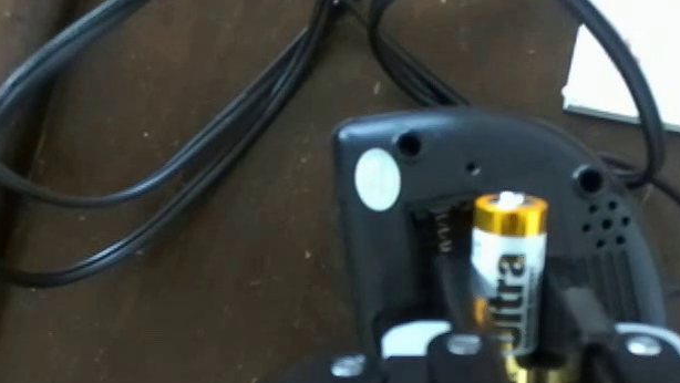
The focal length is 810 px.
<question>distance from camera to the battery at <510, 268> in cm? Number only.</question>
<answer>15.2</answer>
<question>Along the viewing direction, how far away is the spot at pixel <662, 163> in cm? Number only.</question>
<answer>20.7</answer>
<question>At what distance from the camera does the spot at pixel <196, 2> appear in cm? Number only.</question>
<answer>23.2</answer>
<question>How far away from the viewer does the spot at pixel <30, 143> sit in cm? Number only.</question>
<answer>23.3</answer>
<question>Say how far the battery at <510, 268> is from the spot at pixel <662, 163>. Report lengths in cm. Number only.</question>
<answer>7.8</answer>
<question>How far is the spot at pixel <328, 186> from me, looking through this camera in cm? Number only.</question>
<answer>22.4</answer>
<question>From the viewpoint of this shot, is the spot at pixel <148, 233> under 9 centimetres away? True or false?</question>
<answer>False.</answer>
